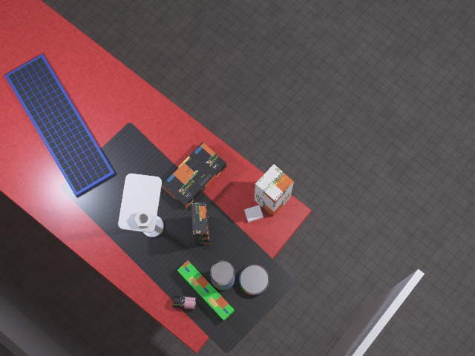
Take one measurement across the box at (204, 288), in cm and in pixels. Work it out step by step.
Real span ~ 19.1 cm
Opposite edges: (182, 265), (229, 315)
Apparent span = sqrt((229 - 182)**2 + (315 - 265)**2) = 69 px
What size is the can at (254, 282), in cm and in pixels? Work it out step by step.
Real span ~ 8.6 cm
Opposite edges: (254, 264), (254, 295)
Apparent span = 295 - 264 = 31 px
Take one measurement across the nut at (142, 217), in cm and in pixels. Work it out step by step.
Real span ~ 4.6 cm
Opposite edges: (139, 210), (147, 227)
Apparent span = sqrt((147 - 139)**2 + (227 - 210)**2) = 19 px
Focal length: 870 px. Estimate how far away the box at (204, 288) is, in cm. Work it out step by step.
Distance from the camera = focal length * real span / apparent span = 870 * 19.1 / 69 = 240.8 cm
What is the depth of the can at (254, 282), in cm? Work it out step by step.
Distance from the camera = focal length * real span / apparent span = 870 * 8.6 / 31 = 241.4 cm
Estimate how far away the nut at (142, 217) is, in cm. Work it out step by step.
Distance from the camera = focal length * real span / apparent span = 870 * 4.6 / 19 = 210.6 cm
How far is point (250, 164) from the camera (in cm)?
253.5
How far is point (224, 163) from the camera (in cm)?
248.8
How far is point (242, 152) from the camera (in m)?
3.469
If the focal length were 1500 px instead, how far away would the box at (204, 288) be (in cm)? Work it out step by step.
Distance from the camera = focal length * real span / apparent span = 1500 * 19.1 / 69 = 415.2 cm
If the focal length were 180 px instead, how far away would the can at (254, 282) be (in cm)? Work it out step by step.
Distance from the camera = focal length * real span / apparent span = 180 * 8.6 / 31 = 49.9 cm
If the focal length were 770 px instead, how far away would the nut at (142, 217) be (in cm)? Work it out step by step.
Distance from the camera = focal length * real span / apparent span = 770 * 4.6 / 19 = 186.4 cm
